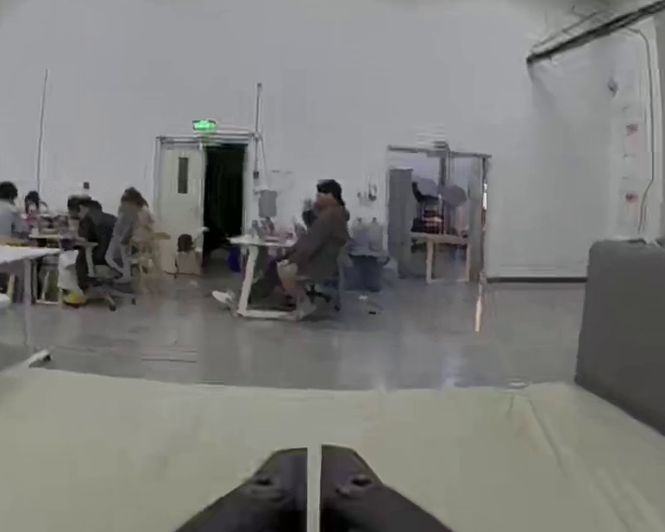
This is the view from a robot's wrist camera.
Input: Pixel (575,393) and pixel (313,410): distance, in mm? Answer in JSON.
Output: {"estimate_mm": 868}
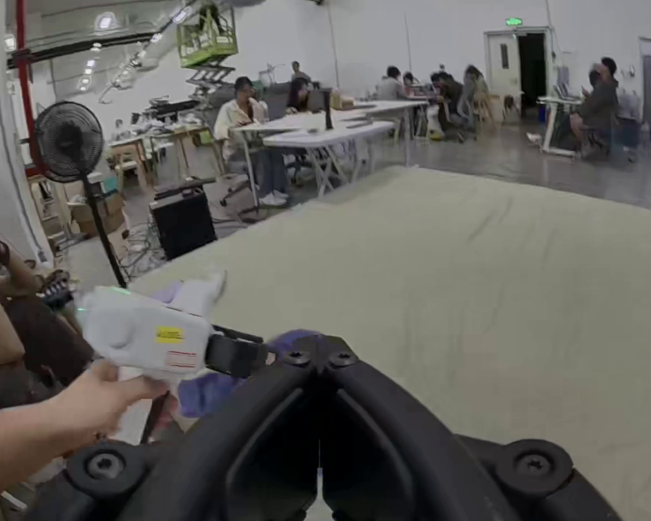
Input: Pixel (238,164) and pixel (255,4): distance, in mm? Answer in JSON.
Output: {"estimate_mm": 5442}
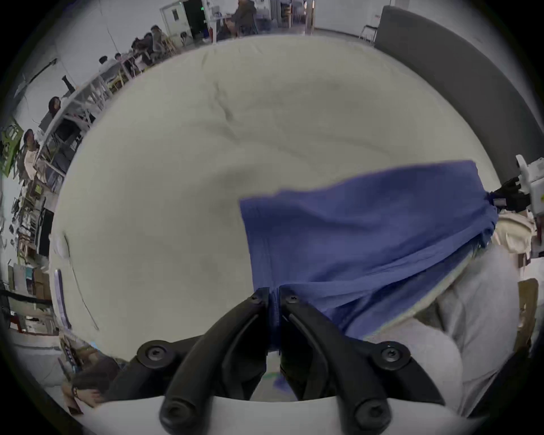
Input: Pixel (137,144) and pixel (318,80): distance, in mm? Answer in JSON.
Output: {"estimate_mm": 443}
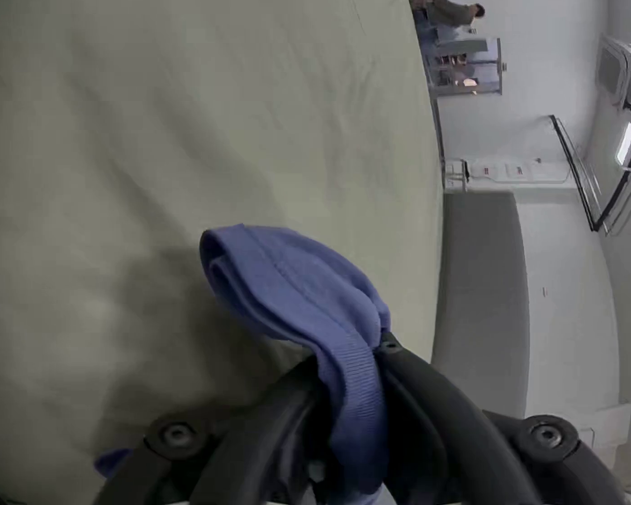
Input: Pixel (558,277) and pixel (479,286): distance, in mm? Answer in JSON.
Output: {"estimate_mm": 6587}
